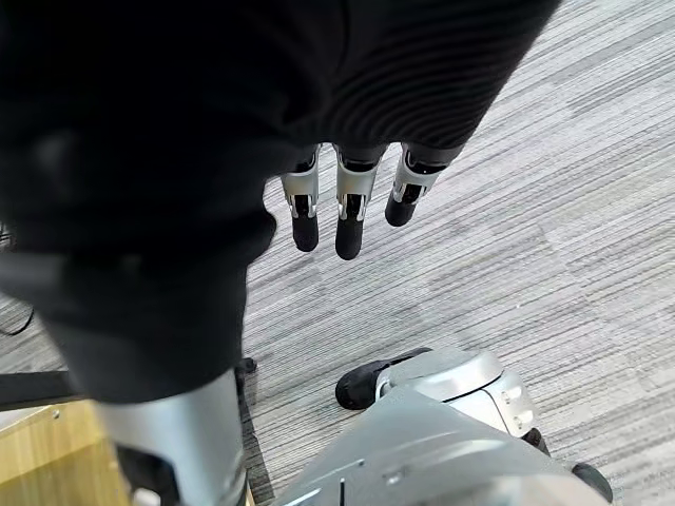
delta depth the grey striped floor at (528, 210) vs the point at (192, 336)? 46cm
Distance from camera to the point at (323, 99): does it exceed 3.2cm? yep
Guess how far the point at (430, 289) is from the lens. 53cm
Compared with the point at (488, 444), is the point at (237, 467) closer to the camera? yep
